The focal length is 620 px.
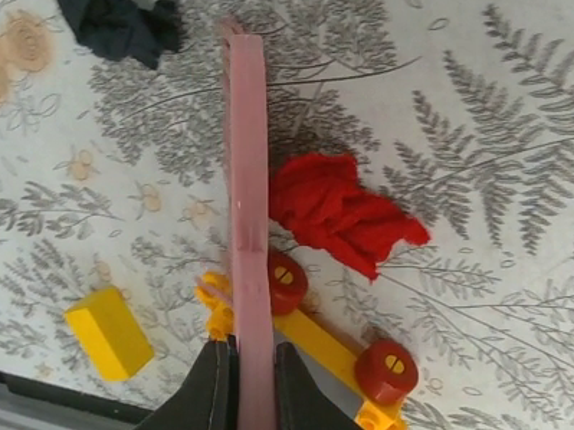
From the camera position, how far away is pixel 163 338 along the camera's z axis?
0.36 metres

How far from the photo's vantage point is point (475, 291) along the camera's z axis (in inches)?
10.14

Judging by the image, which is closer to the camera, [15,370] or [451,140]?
[451,140]

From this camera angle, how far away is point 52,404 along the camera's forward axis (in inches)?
18.81

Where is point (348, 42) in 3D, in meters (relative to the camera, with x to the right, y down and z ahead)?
(0.023, -0.064, 0.239)

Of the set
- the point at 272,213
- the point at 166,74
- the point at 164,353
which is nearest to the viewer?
the point at 272,213

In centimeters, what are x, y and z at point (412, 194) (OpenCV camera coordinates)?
(5.0, -0.8, 25.3)

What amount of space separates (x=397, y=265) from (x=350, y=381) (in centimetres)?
5.9

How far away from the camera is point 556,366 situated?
25.5 cm

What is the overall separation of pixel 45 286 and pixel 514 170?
0.29 m

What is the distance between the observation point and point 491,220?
24.3cm

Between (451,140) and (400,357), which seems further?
(400,357)

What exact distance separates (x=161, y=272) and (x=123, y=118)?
8.6 centimetres

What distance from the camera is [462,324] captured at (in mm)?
267

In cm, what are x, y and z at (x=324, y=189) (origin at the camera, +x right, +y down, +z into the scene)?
(1.5, -1.0, 25.4)

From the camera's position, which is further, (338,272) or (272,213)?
(338,272)

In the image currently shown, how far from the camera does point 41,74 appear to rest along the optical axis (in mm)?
316

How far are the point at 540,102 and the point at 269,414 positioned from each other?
161 mm

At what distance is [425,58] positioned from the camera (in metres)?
0.23

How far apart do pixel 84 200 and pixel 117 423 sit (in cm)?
18.1

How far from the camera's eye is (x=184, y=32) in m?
0.27

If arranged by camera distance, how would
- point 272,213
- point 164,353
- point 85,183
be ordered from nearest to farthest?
point 272,213
point 85,183
point 164,353

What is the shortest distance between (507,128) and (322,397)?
0.16 metres
